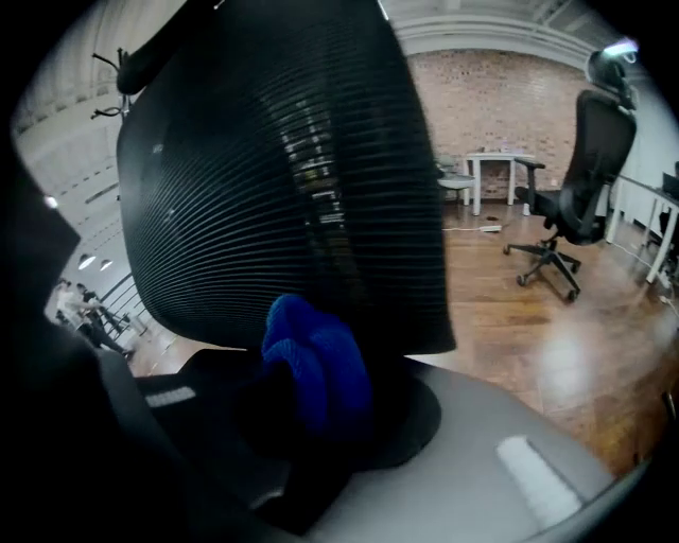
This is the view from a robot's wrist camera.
the surface at (467, 260) or the surface at (467, 171) nearer to camera
Answer: The surface at (467, 260).
Where along the depth axis is the surface at (439, 159), counting from the camera?
Answer: 168 centimeters.
The surface at (475, 241) — depth?
Answer: 119 centimeters.
What distance separates the surface at (462, 293) from the camera?
Answer: 86 centimeters.
What depth would a depth sensor at the camera report for the surface at (449, 187)?
Answer: 143 centimeters.
What's the spatial distance between the surface at (467, 260) and the surface at (468, 211)?
Answer: 114 centimeters.
Looking at this photo, what's the depth of the surface at (468, 211)?
Answer: 169 centimeters.
Could you work out the distance between the surface at (439, 159) and the surface at (462, 293)?
Answer: 188 centimeters.
